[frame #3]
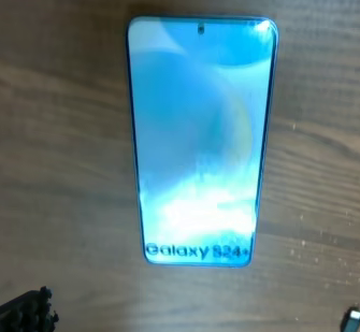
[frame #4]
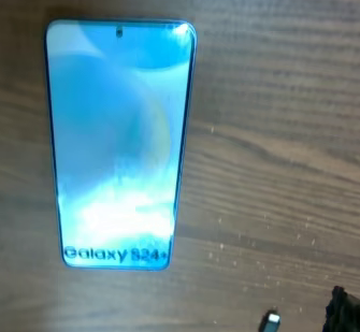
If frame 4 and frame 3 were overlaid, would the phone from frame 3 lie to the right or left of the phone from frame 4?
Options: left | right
right
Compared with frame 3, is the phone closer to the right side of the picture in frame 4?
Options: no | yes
no
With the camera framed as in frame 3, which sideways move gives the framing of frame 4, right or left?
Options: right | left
right
